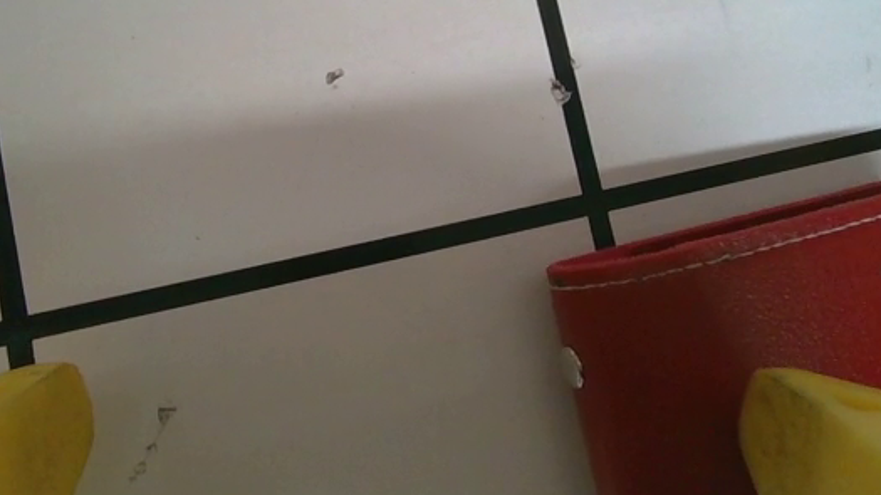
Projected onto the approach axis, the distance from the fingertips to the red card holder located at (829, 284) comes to 15mm.
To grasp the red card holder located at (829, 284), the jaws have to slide right.
